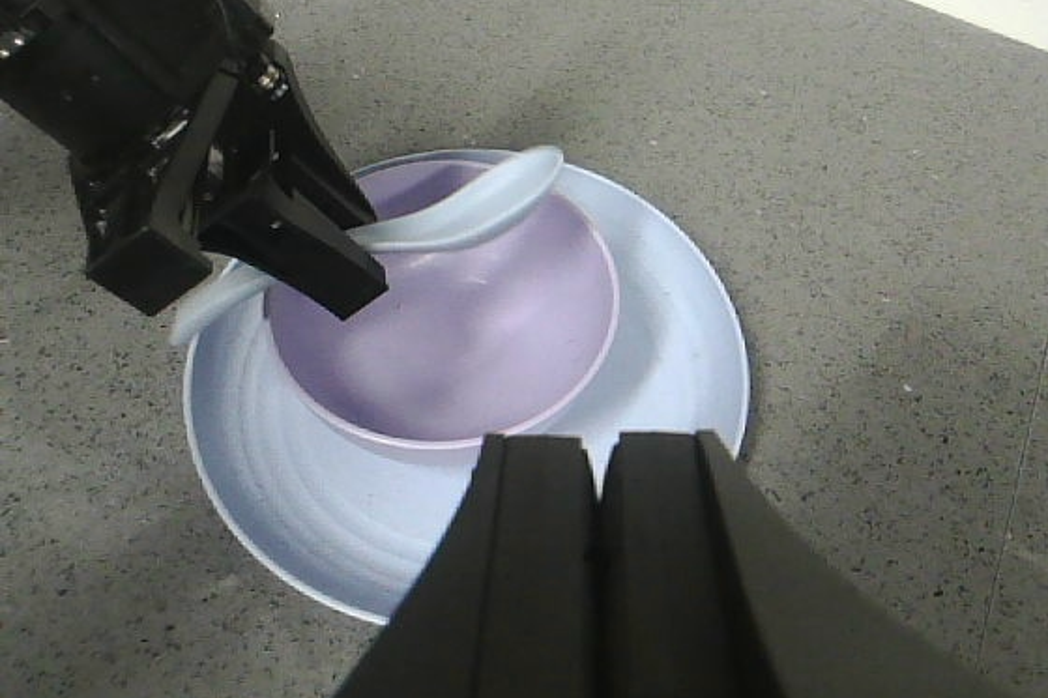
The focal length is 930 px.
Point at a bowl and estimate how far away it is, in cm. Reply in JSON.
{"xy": [480, 341], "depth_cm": 40.2}
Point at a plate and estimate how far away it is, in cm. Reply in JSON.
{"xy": [343, 519], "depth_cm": 35.0}
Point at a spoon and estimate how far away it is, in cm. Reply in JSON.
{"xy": [489, 204], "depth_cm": 34.3}
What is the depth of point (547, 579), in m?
0.09
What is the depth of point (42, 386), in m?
0.38
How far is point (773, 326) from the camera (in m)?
0.44
